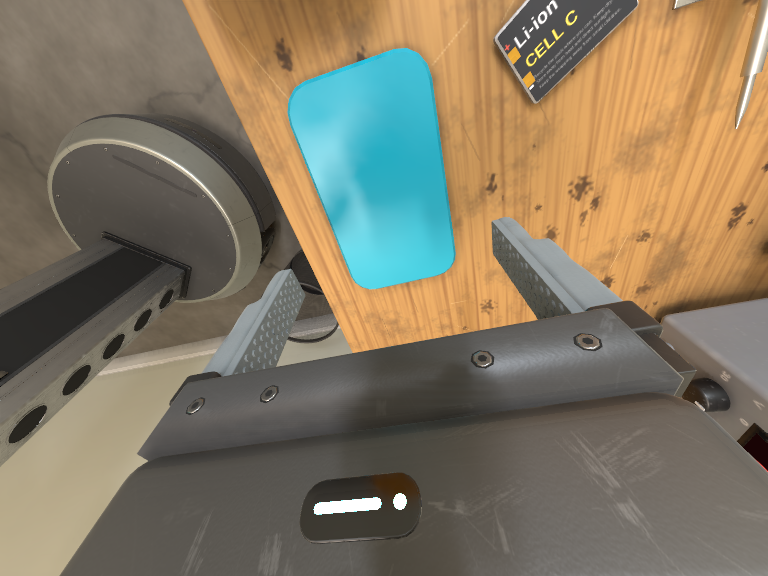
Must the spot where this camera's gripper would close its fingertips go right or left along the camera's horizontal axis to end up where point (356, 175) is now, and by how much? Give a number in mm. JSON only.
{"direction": "left", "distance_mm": 23}

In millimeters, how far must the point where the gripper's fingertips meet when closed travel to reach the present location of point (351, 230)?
76

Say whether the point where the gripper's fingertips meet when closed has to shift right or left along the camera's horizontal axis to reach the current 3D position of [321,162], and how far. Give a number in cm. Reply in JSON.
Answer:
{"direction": "left", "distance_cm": 4.6}

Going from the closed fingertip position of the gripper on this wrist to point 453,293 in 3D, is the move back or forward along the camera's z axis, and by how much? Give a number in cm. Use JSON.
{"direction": "forward", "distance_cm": 10.3}

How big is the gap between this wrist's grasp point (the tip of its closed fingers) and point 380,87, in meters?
0.11

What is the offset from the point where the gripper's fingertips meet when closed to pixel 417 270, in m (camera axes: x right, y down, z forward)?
(0.026, 0.000, 0.083)

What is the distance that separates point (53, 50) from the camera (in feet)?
2.39

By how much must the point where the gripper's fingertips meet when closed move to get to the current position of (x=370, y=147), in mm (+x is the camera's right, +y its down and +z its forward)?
(-12, -79, 29)

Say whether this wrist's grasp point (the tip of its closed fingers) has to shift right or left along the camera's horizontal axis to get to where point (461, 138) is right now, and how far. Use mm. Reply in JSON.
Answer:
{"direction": "right", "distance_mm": 49}

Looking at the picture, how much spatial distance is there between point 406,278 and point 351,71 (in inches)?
5.87

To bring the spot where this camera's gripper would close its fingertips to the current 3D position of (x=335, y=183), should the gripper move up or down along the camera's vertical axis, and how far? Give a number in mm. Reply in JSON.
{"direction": "up", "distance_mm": 60}

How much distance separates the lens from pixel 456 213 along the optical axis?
0.21 m

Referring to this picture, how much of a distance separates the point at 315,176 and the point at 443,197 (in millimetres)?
94

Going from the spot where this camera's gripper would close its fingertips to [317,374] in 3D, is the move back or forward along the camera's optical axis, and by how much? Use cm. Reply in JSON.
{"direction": "back", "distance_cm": 8.5}

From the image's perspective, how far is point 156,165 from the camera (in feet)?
2.15

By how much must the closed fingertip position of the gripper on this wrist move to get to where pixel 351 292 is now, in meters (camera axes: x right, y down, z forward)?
(-0.034, 0.019, 0.104)

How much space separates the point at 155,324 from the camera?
4.246ft

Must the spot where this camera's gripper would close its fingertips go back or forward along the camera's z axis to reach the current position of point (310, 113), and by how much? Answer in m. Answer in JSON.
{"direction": "forward", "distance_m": 0.019}

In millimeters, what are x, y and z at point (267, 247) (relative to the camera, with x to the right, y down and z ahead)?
(-424, -147, 984)

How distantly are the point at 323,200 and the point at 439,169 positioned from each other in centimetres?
8.6
